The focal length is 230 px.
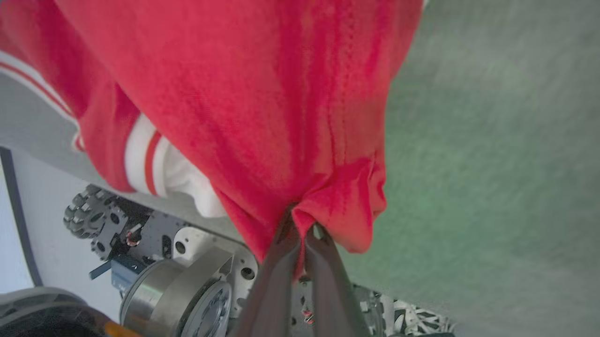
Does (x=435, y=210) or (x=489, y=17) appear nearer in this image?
(x=489, y=17)

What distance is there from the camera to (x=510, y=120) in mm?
76

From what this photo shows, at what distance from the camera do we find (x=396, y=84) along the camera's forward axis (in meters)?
0.082

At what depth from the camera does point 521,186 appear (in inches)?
3.21

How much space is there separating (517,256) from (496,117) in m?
0.059

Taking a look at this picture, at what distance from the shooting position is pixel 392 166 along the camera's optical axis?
9.2 centimetres

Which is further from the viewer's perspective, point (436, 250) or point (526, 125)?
point (436, 250)

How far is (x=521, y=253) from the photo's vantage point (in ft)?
0.294

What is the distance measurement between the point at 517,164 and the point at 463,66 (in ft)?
0.132

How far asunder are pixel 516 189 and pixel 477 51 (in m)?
0.052

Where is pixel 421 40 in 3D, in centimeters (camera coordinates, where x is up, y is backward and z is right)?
(4.1, -7.5, 4.0)

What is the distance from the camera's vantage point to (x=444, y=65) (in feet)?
0.248

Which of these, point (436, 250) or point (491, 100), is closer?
point (491, 100)

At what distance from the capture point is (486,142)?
0.080 meters

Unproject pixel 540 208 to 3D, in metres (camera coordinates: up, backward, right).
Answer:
(-0.015, -0.082, 0.089)

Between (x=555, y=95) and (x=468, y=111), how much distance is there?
0.084ft

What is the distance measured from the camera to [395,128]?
0.087 metres

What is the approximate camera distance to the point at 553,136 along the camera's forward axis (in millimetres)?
74

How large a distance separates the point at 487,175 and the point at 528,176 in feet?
0.044

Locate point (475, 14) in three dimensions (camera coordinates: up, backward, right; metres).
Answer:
(0.047, -0.069, 0.054)

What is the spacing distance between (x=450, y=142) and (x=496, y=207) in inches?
1.25
